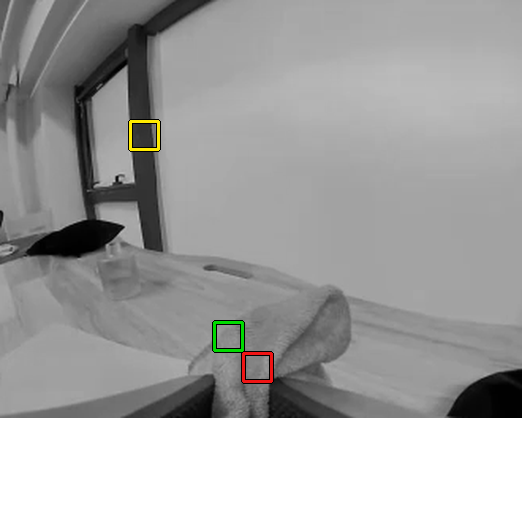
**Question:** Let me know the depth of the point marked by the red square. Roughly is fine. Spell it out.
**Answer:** Eighty-six millimetres

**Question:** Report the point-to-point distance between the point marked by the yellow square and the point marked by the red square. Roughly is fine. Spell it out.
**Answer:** One thousand two hundred eighty-eight millimetres

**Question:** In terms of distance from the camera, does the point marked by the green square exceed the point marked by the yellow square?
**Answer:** No

